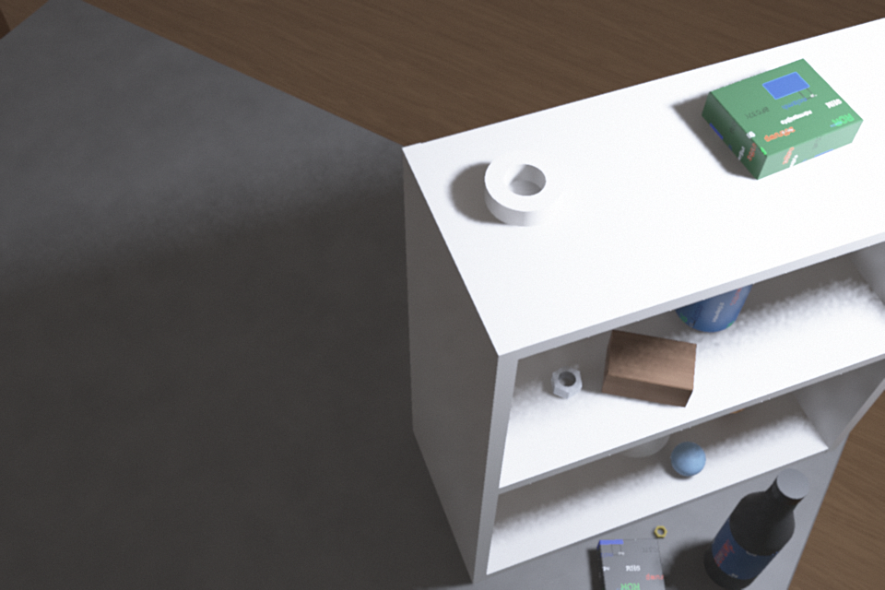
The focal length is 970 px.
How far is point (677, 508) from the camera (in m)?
1.139
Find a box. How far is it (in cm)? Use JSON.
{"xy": [781, 118], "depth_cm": 75.4}
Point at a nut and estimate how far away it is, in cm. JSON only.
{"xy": [570, 375], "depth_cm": 93.0}
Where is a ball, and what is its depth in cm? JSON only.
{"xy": [688, 458], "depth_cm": 111.6}
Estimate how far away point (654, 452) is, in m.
1.157
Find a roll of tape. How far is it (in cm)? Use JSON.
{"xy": [519, 205], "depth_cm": 71.5}
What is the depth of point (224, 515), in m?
1.129
